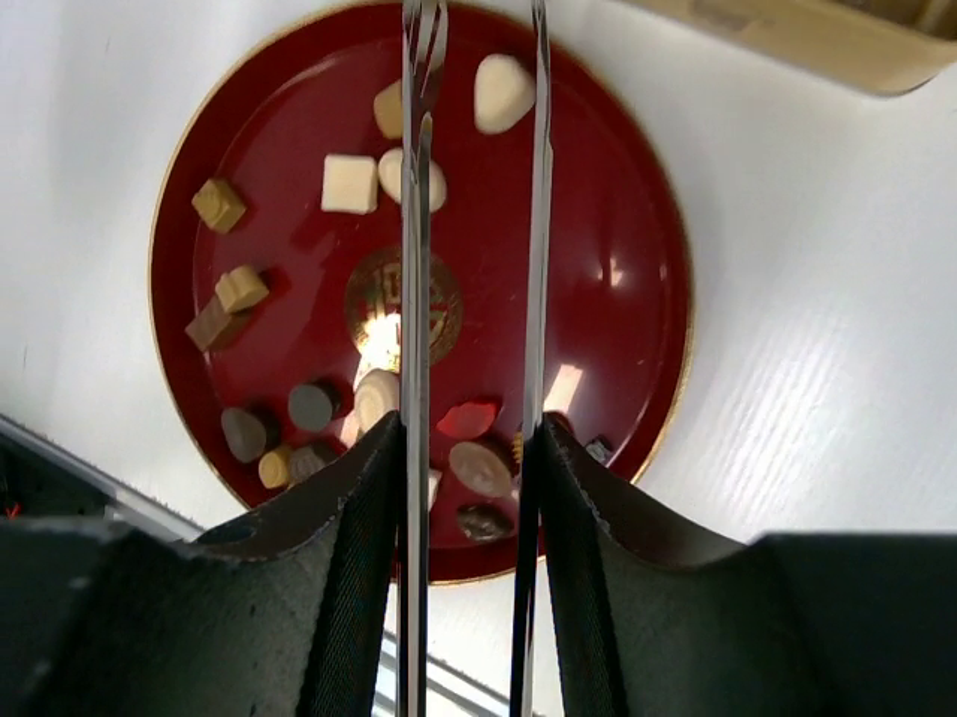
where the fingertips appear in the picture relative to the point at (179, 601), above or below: above
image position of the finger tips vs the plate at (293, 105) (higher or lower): lower
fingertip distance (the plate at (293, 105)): 9.9 inches
